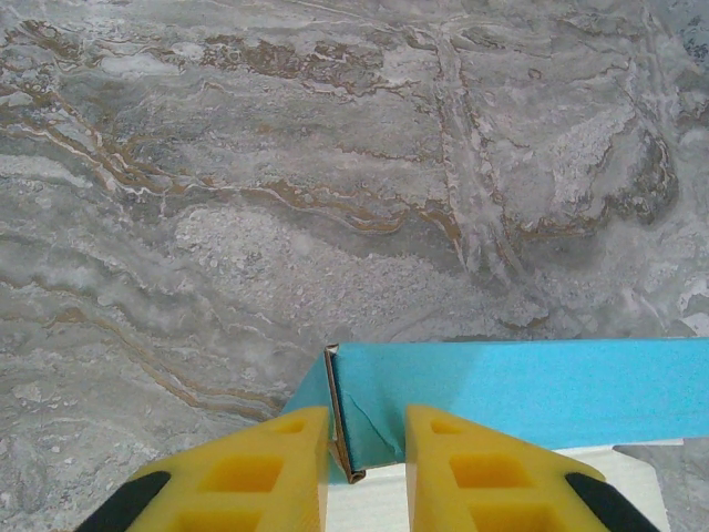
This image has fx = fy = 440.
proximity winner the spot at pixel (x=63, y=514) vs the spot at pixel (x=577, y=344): the spot at pixel (x=577, y=344)
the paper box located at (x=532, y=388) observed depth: 11 cm
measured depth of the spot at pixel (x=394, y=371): 10 cm
